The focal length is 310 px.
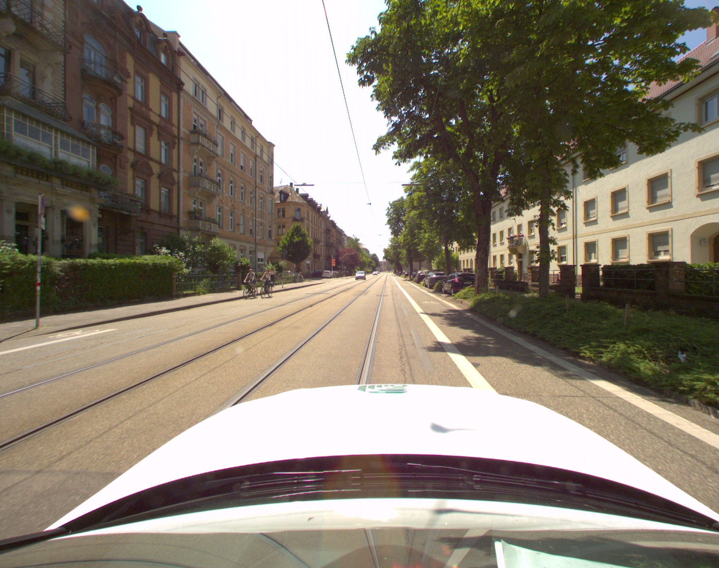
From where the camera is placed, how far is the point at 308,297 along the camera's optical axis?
705 inches

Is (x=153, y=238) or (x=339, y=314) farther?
(x=153, y=238)

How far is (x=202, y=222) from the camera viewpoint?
27.9 m

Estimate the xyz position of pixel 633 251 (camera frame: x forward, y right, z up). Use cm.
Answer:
(1703, 1627, 188)

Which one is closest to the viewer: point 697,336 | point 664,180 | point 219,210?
point 697,336

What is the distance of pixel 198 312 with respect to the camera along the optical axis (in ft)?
38.3

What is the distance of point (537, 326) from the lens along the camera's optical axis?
710 centimetres

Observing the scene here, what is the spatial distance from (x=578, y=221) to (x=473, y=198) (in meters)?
14.5

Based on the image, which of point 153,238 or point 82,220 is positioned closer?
point 82,220

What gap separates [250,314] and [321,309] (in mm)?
2554

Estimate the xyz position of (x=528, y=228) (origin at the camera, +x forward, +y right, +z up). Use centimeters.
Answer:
(3022, 1753, 567)

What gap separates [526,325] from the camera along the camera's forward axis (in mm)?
7254

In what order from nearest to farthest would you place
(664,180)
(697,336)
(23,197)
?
(697,336), (23,197), (664,180)

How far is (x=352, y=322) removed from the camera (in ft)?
29.5

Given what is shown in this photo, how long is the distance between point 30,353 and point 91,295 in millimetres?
7965

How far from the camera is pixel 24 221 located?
614 inches

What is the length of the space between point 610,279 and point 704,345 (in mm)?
9937

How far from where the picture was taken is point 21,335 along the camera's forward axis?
26.2 feet

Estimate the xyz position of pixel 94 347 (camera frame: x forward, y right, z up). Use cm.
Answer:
(643, -519, -122)

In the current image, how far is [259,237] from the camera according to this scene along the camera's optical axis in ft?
137

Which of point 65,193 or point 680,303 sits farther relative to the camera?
point 65,193

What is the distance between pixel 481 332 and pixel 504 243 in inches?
1327

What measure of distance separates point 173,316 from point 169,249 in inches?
442
